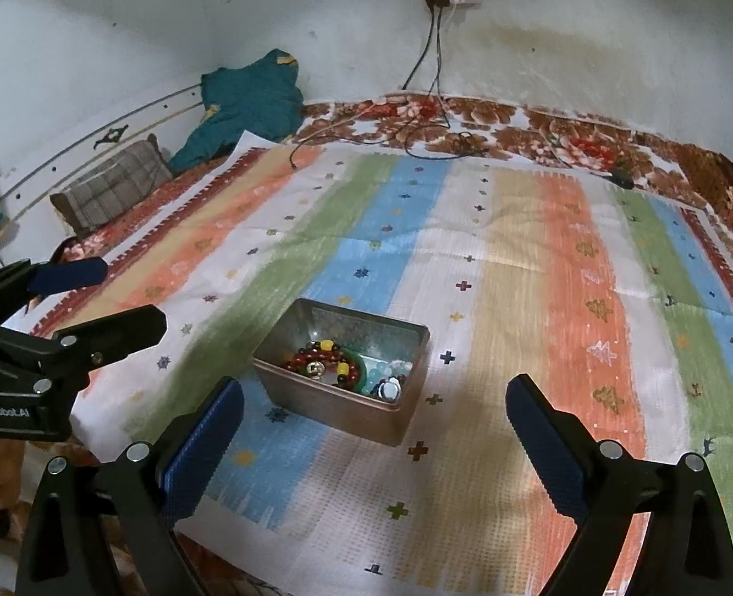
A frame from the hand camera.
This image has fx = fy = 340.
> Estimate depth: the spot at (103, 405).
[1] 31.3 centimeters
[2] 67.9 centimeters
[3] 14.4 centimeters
1
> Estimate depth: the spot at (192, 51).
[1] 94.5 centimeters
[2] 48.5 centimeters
1
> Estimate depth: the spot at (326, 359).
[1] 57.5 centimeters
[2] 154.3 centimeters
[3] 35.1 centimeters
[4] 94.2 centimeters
3
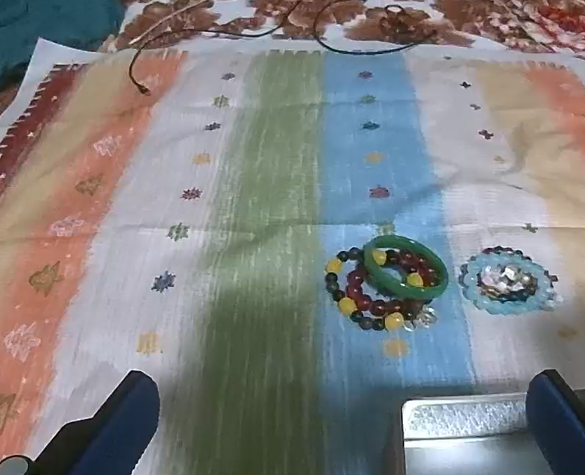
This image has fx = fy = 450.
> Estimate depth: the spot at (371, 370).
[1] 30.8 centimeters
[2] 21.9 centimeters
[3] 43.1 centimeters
1
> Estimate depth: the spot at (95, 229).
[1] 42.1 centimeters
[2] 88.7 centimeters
1
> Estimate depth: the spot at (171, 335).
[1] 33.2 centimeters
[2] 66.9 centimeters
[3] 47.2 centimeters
1
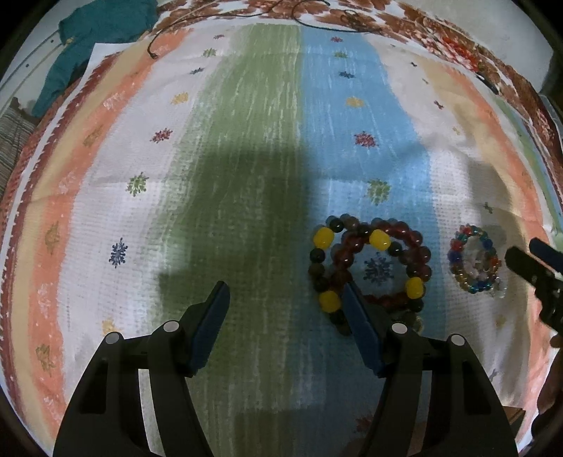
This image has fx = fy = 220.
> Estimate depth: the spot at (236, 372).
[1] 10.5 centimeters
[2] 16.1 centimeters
1
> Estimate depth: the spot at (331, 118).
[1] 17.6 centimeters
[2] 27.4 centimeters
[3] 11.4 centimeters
1
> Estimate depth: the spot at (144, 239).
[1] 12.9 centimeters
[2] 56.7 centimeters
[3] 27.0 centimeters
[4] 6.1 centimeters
1
